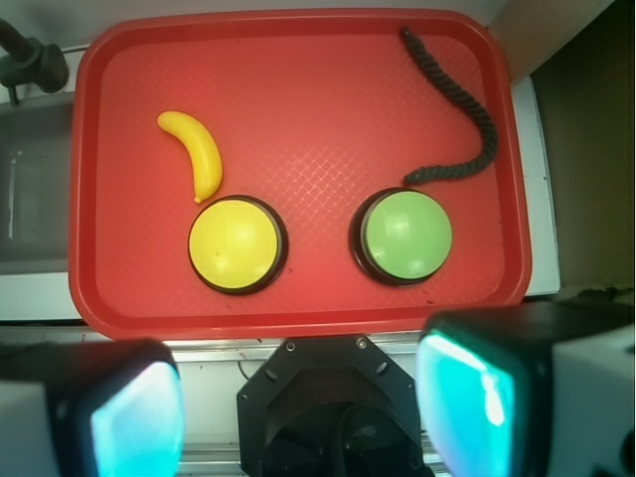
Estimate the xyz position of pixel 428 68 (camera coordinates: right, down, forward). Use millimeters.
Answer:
(131, -181, 328)

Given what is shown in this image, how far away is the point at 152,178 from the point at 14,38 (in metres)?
0.201

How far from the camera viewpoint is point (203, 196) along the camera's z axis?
0.312 metres

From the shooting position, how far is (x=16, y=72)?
0.307m

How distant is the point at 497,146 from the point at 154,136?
1.143 ft

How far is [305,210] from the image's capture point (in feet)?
1.052

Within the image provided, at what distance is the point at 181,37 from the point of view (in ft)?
1.083

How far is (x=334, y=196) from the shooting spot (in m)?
0.323

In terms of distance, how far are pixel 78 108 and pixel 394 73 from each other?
32.9cm

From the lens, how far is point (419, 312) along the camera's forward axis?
0.307m

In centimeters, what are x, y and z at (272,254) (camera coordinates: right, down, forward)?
(-2.5, 1.0, 28.4)

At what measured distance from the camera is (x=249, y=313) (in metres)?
0.313

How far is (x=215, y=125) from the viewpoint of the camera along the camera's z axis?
1.069 feet

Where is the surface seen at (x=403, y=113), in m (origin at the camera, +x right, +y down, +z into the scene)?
(0.105, -0.133, 0.333)

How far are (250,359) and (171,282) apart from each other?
10.8 cm

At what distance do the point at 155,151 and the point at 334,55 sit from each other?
0.210 meters

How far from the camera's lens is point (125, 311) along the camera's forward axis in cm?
31.4

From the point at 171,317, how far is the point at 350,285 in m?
0.175
